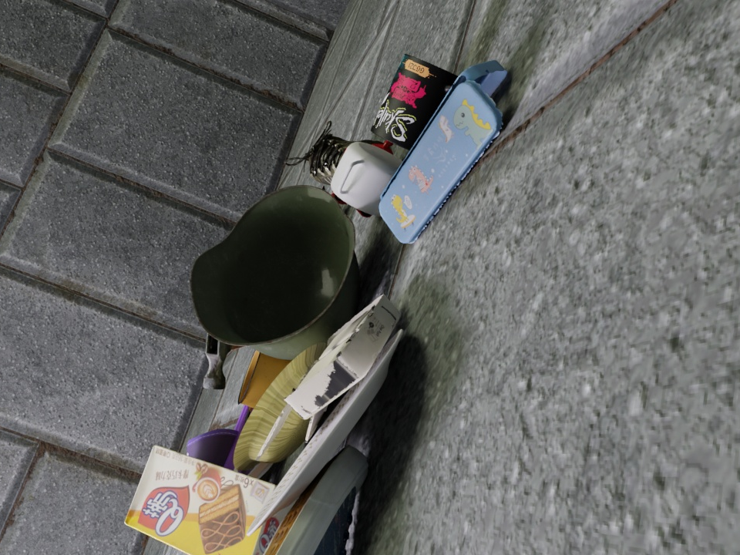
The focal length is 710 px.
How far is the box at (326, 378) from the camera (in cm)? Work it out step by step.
Edges: (254, 458), (400, 312)
True span across the line of sight ≈ 21.5 cm
Span in pixels = sqrt((400 - 254)^2 + (458 - 312)^2) = 206 px
Depth = focal length * true span / span in pixels = 710 * 21.5 / 206 = 74.1 cm
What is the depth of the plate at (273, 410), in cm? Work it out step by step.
Edges: (313, 345), (249, 470)
True span across the line of sight ≈ 17.0 cm
Span in pixels = sqrt((313 - 249)^2 + (470 - 345)^2) = 140 px
Depth = focal length * true span / span in pixels = 710 * 17.0 / 140 = 86.2 cm
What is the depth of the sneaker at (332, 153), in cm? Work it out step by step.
Edges: (285, 164), (391, 144)
True span across the line of sight ≈ 18.3 cm
Span in pixels = sqrt((391 - 285)^2 + (164 - 144)^2) = 108 px
Depth = focal length * true span / span in pixels = 710 * 18.3 / 108 = 120.3 cm
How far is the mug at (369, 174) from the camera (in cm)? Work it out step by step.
Edges: (380, 145), (354, 209)
True span across the line of sight ≈ 8.9 cm
Span in pixels = sqrt((380 - 354)^2 + (209 - 145)^2) = 69 px
Depth = focal length * true span / span in pixels = 710 * 8.9 / 69 = 91.6 cm
